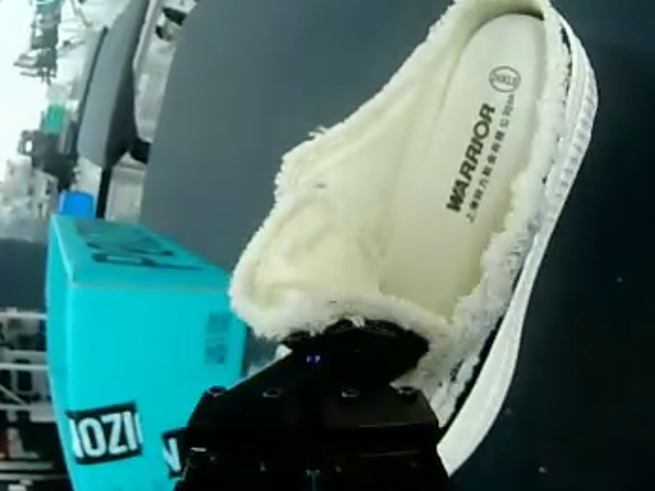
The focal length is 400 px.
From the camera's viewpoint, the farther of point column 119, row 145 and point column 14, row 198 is point column 14, row 198.
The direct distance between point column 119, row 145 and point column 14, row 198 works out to 177.1 inches.
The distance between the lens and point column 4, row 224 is 54.0 inches.
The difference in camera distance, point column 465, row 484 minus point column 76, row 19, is -140.0 inches.
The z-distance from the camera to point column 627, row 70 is 5.1 inches.
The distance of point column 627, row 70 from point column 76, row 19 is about 222.9 inches.
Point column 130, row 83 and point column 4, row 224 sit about 39.9 inches from each other.
